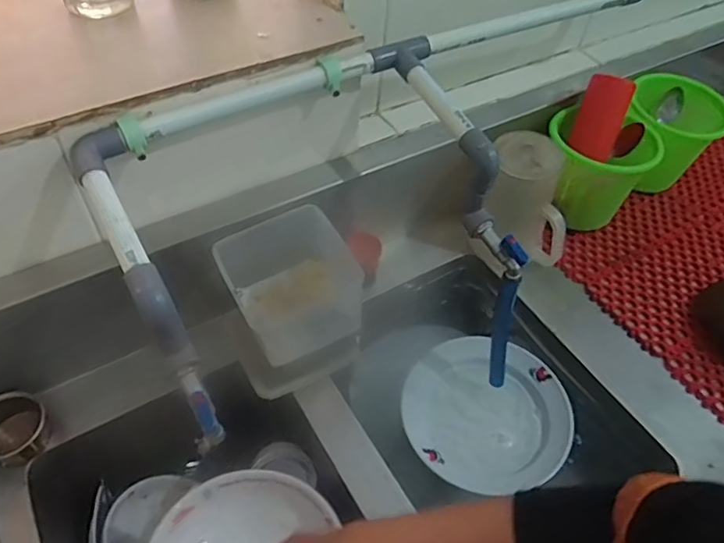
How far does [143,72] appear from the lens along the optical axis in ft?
1.789

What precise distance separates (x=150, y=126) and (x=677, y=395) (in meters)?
0.691

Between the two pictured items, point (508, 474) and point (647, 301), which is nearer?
point (508, 474)

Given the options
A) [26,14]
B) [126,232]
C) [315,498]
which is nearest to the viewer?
[126,232]

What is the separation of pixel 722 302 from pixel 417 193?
43.3 centimetres

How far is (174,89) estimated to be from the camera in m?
0.527

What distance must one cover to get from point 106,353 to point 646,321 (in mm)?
708

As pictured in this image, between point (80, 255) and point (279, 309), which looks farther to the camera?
point (279, 309)

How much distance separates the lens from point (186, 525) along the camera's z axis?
19.73 inches

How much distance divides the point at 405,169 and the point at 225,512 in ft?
1.513

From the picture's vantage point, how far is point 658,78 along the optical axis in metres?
0.867

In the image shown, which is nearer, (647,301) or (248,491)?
(248,491)

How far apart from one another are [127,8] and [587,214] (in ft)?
2.188

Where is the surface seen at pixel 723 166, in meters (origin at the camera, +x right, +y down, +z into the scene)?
(0.614, -0.178, 0.946)

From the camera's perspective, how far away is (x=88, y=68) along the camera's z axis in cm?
55.0

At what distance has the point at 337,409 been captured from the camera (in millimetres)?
660

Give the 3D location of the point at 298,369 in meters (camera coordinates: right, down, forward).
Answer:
(-0.076, 0.117, 0.665)

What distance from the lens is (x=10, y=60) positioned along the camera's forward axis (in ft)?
1.794

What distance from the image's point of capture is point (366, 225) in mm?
836

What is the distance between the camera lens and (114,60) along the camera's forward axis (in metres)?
0.561

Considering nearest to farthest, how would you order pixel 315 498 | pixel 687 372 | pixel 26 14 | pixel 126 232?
1. pixel 126 232
2. pixel 315 498
3. pixel 26 14
4. pixel 687 372

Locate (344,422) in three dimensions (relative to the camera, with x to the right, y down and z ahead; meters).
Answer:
(-0.021, 0.177, 0.652)

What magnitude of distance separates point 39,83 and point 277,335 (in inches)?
14.09
